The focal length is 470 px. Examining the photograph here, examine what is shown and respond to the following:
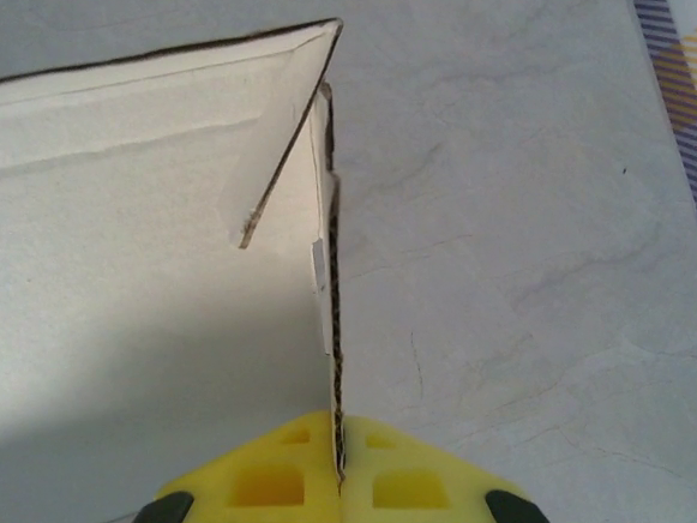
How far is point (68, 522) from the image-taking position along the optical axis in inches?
8.46

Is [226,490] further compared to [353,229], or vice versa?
[353,229]

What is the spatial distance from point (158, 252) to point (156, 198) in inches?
1.23

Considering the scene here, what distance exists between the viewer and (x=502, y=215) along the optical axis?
35.4 cm

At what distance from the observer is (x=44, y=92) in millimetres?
257

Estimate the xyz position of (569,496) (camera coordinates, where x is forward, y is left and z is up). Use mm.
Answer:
(320, -149, -158)

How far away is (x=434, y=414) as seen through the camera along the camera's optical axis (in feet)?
0.985

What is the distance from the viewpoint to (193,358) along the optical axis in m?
0.247

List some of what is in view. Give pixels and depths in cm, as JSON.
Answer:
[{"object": "upright box panel", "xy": [133, 287], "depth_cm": 24.5}]

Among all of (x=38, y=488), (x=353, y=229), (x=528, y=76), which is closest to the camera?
(x=38, y=488)

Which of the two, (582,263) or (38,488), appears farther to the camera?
(582,263)

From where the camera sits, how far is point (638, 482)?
0.342m

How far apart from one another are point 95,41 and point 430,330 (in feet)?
0.907

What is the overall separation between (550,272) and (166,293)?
27.1 cm

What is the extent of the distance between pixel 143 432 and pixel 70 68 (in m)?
0.211

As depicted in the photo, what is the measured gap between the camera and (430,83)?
35.8 centimetres

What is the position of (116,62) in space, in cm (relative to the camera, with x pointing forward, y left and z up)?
(27.7, 13.9, 12.0)

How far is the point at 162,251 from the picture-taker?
25.4 cm
